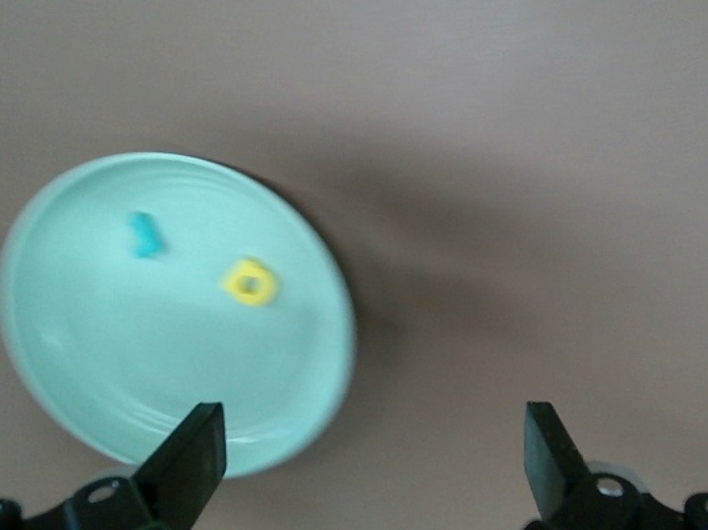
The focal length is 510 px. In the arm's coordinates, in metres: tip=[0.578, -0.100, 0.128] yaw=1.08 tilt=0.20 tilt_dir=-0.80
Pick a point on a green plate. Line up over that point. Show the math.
Green plate: at (104, 332)
Going straight down, the gripper lands at: (404, 264)
Offset right in the image ~ -0.186 m
Offset up in the image ~ -0.043 m
Image right, in the arm's axes = (cos(yaw), sin(yaw)) = (cos(1.08), sin(1.08)) = (0.471, 0.882)
Image up, in the arm's axes = (-sin(yaw), cos(yaw)) = (-0.882, 0.471)
Move = offset right * image right + offset up * image up = -0.186 * (0.471, 0.882) + (-0.043) * (-0.882, 0.471) = (-0.050, -0.184) m
Goal = tip + move = (0.578, -0.100) + (-0.050, -0.184) = (0.528, -0.284) m
Distance to move = sqrt((-0.050)**2 + (-0.184)**2) = 0.191 m
Lined up already (within 0.02 m)? 0.191 >= 0.02, so no
